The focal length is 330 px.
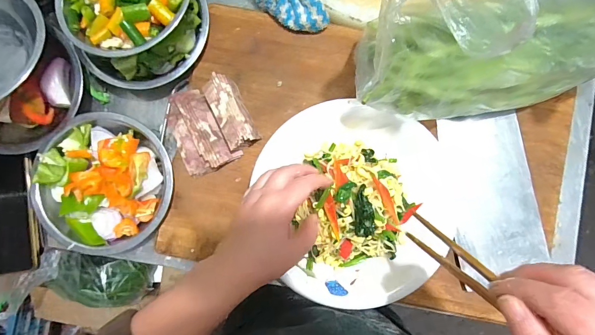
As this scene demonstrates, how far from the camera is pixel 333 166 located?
14.79 inches

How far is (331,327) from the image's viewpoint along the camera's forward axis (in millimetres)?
300

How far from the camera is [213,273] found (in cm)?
28.4

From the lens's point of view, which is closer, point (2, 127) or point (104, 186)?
point (104, 186)

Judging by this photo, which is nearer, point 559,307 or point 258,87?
point 559,307

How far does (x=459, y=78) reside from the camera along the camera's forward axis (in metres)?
0.328

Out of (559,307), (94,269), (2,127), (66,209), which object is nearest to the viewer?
(559,307)

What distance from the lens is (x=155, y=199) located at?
42.8cm

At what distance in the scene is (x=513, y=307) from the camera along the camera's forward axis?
0.193 metres

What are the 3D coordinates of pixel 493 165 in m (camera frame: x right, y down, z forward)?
(0.253, -0.002, 0.431)

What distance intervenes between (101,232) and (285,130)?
250 millimetres

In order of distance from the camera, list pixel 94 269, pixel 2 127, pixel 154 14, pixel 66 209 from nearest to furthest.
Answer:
pixel 154 14 < pixel 66 209 < pixel 2 127 < pixel 94 269

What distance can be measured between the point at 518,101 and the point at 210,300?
39.0cm

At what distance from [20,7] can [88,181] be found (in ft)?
0.707

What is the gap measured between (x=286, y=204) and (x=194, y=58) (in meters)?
0.243

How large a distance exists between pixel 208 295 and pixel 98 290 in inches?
26.80

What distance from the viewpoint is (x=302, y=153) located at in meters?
0.409

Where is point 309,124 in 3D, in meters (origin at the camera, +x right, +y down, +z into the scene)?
(0.014, -0.051, 0.400)

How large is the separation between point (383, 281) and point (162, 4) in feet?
1.291

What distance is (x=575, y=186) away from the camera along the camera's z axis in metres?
0.437

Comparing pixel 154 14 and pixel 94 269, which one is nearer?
pixel 154 14

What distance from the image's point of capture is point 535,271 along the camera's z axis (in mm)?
204

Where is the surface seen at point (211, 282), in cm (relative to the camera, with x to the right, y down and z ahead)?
(-7.2, 9.7, 28.1)
